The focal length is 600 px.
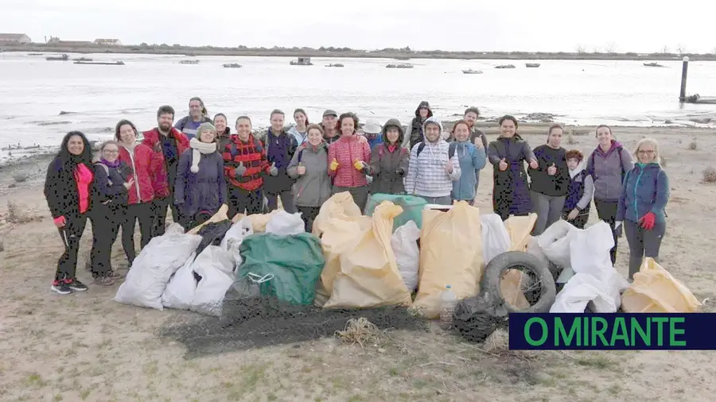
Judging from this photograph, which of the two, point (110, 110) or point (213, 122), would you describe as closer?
point (213, 122)

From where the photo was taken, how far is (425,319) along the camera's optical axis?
167 inches

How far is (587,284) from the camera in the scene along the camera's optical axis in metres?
4.04

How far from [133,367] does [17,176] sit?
349 inches

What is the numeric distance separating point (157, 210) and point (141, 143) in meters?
0.63

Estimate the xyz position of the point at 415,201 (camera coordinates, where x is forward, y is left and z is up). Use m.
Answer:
(5.03, -0.49, 0.00)

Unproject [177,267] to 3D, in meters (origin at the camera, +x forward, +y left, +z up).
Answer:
(4.67, 1.42, -0.52)

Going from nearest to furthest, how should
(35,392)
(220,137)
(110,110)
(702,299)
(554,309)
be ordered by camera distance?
(35,392)
(554,309)
(702,299)
(220,137)
(110,110)

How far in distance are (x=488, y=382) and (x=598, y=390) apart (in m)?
0.61

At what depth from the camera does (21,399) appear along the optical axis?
330cm

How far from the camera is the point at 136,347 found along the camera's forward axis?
3.91m

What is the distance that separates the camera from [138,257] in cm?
472

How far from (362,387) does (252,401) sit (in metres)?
0.61

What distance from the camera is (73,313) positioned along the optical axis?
4492 mm

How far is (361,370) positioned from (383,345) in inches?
13.9

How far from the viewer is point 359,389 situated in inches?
131

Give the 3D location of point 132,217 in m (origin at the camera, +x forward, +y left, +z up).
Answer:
(5.32, 2.01, -0.15)

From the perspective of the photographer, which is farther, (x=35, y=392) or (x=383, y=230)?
(x=383, y=230)

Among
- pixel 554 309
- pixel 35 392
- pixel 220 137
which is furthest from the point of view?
pixel 220 137

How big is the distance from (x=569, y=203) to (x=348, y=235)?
2254 millimetres

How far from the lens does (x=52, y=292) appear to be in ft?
16.1

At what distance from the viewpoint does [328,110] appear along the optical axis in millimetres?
6070

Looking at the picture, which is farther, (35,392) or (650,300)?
(650,300)
